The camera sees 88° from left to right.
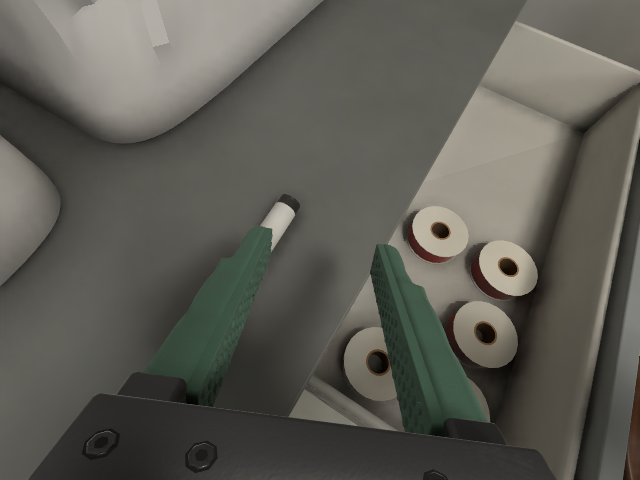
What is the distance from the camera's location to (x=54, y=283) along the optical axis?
21.8 centimetres

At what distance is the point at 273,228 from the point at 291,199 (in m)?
0.027

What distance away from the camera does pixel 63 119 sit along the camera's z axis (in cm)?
27.1

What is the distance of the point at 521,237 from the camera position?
45.2 cm

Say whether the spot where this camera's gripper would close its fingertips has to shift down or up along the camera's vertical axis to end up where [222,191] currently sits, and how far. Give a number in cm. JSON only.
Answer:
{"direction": "up", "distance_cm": 4.3}

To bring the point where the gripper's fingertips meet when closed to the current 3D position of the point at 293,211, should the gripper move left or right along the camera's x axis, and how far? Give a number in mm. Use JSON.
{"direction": "left", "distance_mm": 21}

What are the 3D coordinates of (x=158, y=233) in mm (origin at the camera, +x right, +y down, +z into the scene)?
(-117, -5, 239)

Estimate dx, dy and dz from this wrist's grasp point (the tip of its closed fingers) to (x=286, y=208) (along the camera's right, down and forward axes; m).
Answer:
(-0.025, -0.028, 0.070)

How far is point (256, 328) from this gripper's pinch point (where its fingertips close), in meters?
0.083

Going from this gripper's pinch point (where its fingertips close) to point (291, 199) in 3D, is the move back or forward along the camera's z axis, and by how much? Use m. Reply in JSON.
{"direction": "forward", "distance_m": 0.073}

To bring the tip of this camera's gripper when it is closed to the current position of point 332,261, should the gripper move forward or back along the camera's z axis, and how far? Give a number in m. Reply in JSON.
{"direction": "forward", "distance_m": 0.072}

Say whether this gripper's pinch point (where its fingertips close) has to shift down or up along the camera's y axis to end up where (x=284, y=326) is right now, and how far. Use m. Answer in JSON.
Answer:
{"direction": "down", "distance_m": 0.052}

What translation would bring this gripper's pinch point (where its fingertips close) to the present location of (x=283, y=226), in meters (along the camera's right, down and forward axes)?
(-0.027, -0.015, 0.067)

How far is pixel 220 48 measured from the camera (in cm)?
27.3

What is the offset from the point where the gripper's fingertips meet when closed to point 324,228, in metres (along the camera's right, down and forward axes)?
(0.002, -0.014, 0.084)

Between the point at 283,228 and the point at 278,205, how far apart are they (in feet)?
0.057

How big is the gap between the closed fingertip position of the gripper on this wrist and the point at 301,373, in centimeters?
8.7

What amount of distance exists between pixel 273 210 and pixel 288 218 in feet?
0.040

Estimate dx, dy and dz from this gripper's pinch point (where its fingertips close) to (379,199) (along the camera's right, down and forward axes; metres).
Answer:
(0.047, -0.038, 0.099)

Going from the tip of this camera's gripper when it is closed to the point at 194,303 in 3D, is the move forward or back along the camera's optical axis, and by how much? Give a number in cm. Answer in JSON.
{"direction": "back", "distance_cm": 6.8}
